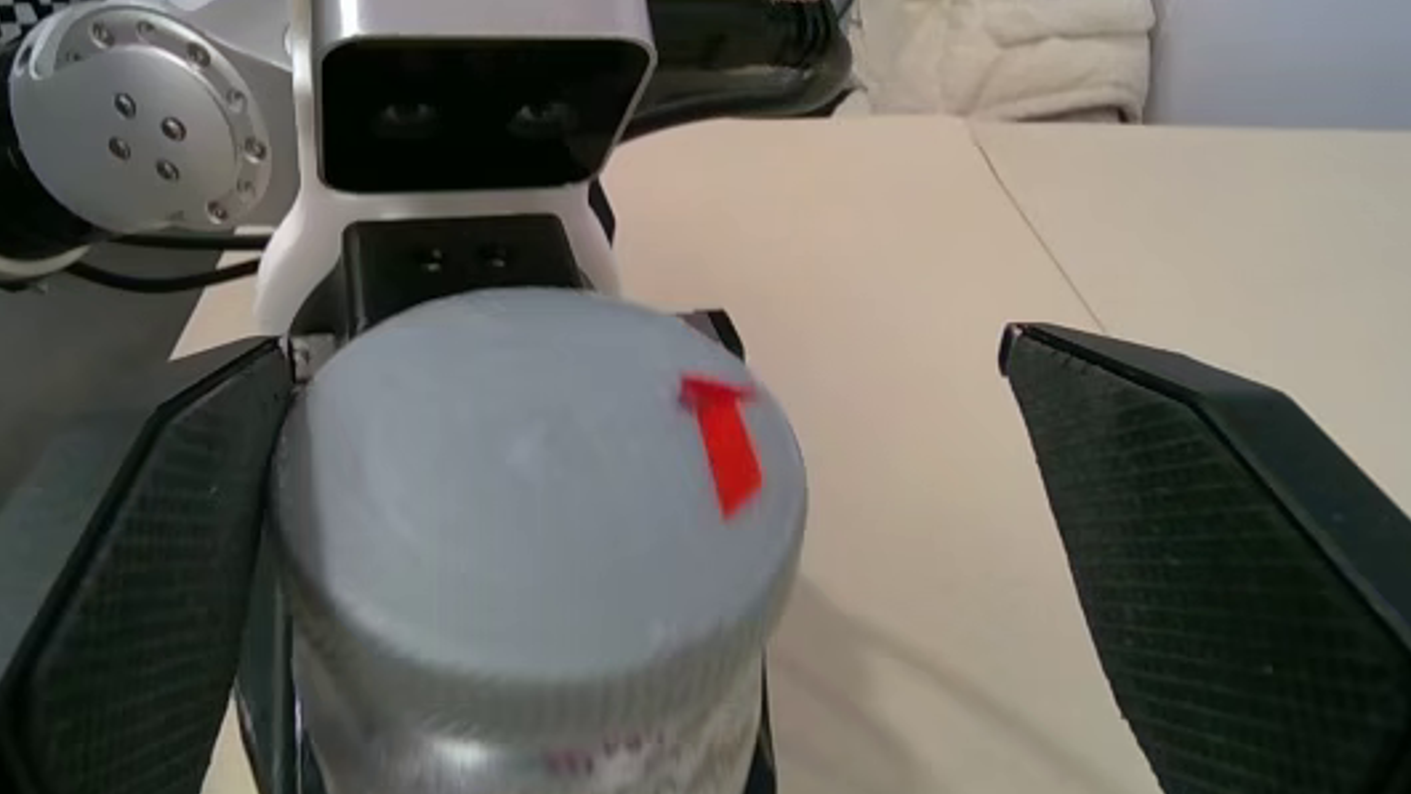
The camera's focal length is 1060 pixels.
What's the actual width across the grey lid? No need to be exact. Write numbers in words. Four centimetres.
